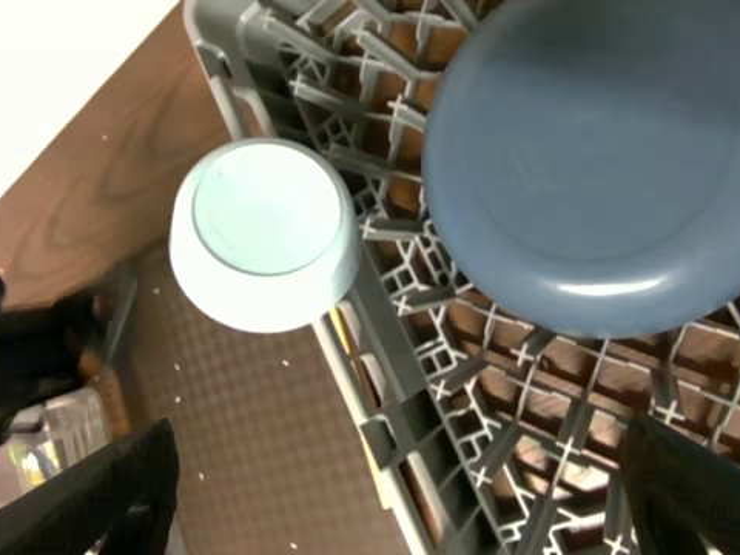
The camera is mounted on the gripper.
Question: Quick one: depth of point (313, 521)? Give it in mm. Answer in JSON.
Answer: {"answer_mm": 449}

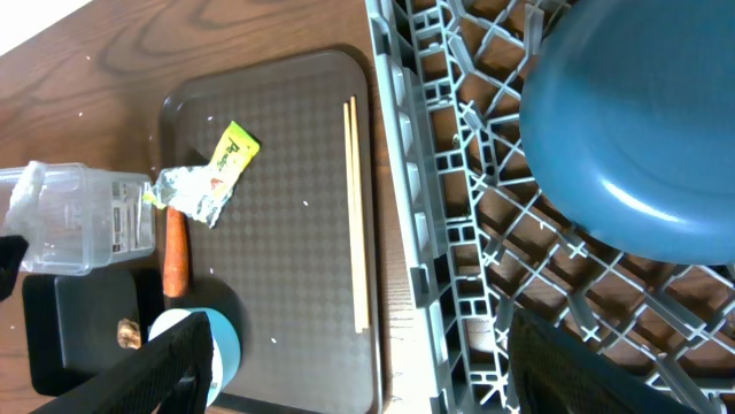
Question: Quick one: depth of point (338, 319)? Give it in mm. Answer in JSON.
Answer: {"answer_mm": 405}

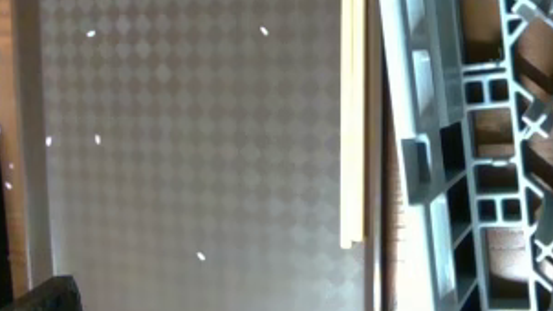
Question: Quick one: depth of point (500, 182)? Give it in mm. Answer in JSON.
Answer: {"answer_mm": 327}

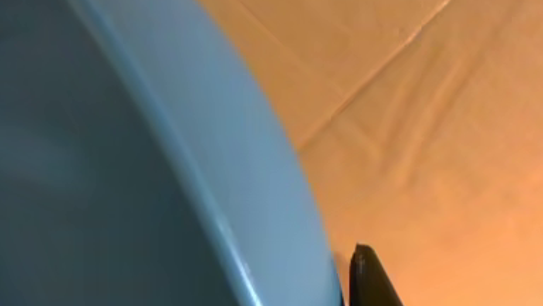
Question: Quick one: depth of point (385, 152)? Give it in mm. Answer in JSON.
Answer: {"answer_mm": 465}

